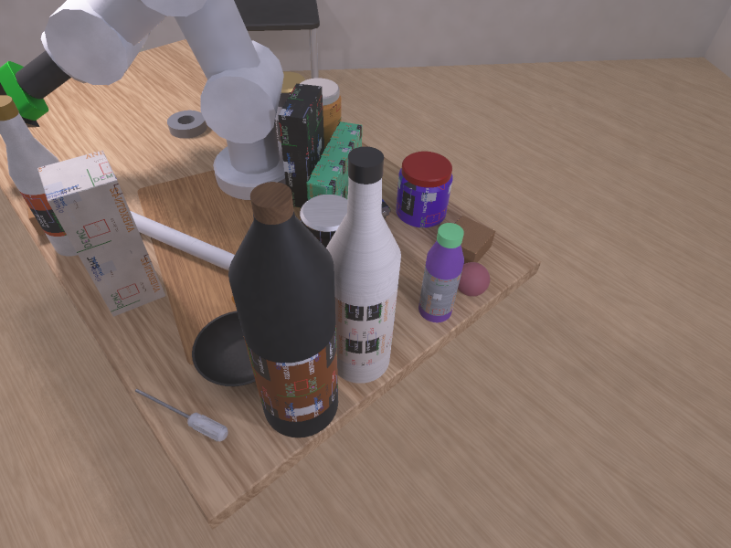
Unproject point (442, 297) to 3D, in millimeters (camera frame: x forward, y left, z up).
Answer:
(638, -98, -30)

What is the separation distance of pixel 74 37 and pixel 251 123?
0.26m

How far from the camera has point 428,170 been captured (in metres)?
0.75

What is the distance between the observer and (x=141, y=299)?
2.219 feet

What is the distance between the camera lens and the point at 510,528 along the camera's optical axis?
50.54 inches

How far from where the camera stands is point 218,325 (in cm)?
64.2

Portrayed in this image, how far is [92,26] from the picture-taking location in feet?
2.25

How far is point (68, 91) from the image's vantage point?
3.503 ft

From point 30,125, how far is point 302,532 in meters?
1.07

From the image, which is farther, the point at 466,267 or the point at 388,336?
the point at 466,267

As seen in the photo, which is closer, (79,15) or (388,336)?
(388,336)

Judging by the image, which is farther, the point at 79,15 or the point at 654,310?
the point at 654,310

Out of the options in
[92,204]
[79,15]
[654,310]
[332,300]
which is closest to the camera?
[332,300]

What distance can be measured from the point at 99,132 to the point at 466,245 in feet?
2.42

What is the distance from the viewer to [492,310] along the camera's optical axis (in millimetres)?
1765

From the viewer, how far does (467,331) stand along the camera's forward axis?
66.85 inches

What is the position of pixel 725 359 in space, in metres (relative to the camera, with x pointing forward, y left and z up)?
(1.649, -1.182, -0.281)

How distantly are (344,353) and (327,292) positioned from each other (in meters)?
0.18

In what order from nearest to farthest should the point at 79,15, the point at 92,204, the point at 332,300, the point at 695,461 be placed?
the point at 332,300
the point at 92,204
the point at 79,15
the point at 695,461

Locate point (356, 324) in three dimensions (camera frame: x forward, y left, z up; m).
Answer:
(0.525, 0.009, -0.053)

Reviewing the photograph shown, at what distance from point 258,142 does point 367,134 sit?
5.856 feet

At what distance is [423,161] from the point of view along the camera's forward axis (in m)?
0.77

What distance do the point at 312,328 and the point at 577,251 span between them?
1785 mm
